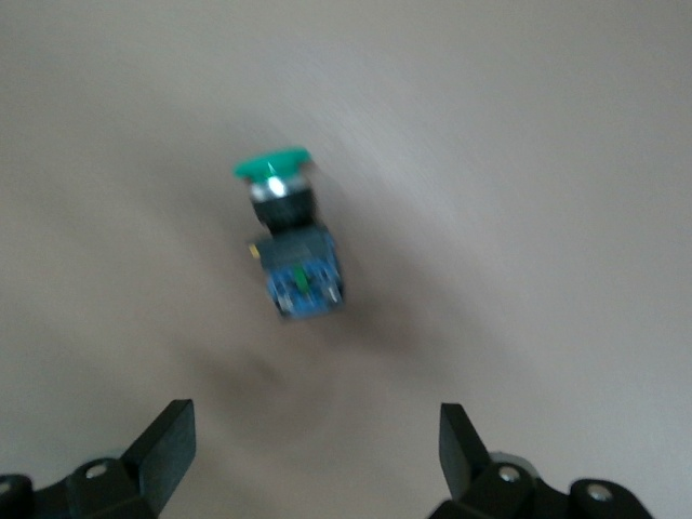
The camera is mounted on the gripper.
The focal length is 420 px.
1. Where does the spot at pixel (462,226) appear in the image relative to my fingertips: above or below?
above
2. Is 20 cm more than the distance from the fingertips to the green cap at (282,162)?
yep
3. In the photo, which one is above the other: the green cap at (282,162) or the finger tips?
the green cap at (282,162)
